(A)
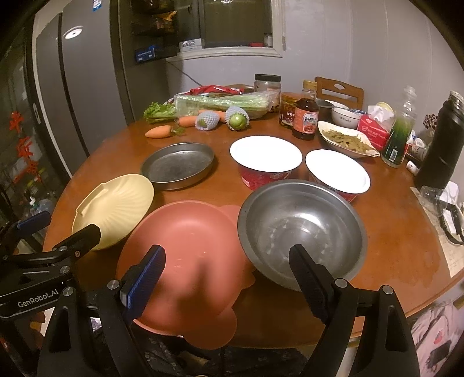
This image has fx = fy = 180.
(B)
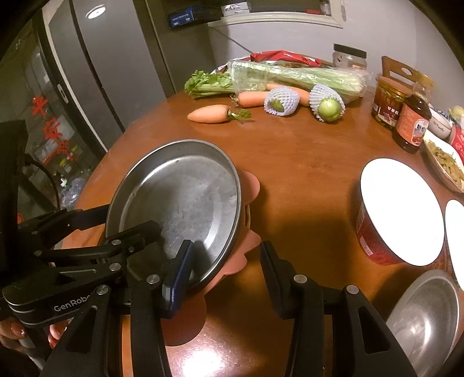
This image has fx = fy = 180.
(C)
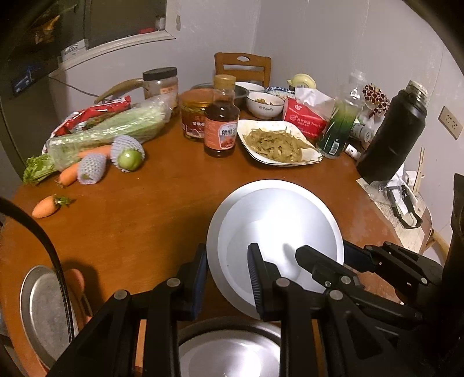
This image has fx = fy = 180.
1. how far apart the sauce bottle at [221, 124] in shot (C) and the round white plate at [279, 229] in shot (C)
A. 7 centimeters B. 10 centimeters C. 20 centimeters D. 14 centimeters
C. 20 centimeters
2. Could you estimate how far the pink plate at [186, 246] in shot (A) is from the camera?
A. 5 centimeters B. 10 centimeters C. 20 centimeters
C. 20 centimeters
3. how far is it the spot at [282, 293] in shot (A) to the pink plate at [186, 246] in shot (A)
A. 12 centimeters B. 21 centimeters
A. 12 centimeters
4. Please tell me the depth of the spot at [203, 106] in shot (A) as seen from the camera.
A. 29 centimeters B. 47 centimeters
B. 47 centimeters
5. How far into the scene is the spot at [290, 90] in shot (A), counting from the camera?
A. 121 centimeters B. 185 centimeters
A. 121 centimeters
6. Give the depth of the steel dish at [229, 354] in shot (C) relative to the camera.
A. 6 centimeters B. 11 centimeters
B. 11 centimeters
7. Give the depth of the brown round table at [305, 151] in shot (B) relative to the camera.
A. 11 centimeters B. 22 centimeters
B. 22 centimeters
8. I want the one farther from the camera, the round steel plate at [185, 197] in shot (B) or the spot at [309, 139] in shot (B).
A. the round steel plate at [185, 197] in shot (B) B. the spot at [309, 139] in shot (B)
B. the spot at [309, 139] in shot (B)
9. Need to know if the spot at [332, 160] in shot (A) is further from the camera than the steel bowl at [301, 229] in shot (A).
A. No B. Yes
B. Yes
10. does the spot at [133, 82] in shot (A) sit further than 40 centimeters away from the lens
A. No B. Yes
B. Yes
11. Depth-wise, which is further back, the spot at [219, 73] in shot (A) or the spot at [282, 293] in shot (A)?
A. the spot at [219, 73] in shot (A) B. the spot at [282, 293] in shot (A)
A. the spot at [219, 73] in shot (A)
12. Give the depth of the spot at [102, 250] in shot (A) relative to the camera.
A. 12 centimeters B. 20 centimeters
B. 20 centimeters
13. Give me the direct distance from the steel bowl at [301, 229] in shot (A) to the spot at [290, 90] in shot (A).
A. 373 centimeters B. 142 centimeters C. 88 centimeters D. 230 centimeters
B. 142 centimeters
